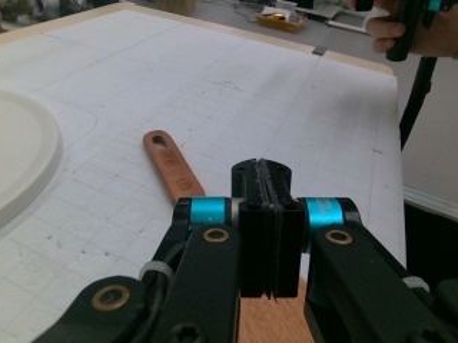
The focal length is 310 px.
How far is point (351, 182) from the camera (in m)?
0.27
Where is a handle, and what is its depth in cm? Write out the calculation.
Pixel: (168, 162)
Opposite edges: (157, 172), (186, 158)
Span in the image = sqrt((186 - 157)**2 + (172 - 158)**2) = 32 px
Actual span ~ 2.7 cm
Depth = focal length * actual span / span in the image = 310 * 2.7 / 32 = 26.2 cm
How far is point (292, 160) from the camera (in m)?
0.28
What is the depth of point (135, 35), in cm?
49.1
